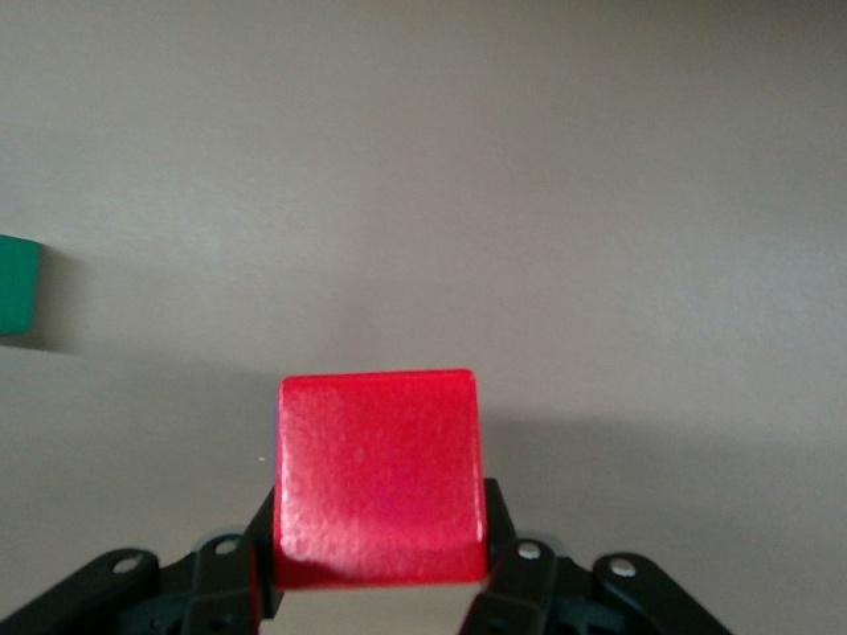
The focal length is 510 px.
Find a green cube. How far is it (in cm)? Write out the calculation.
Pixel: (19, 254)
Opposite edges: (20, 240), (20, 332)
Apparent size = 332 - 240 = 92 px
Real size ~ 4.8 cm
Depth = focal length * real size / apparent size = 510 * 4.8 / 92 = 26.6 cm
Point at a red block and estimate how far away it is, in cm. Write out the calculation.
Pixel: (380, 496)
Opposite edges: (373, 374), (381, 585)
Apparent size = sqrt((381 - 373)**2 + (585 - 374)**2) = 211 px
Real size ~ 5.1 cm
Depth = focal length * real size / apparent size = 510 * 5.1 / 211 = 12.3 cm
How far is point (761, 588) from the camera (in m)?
0.27
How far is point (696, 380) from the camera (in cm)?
27.2
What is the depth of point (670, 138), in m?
0.27
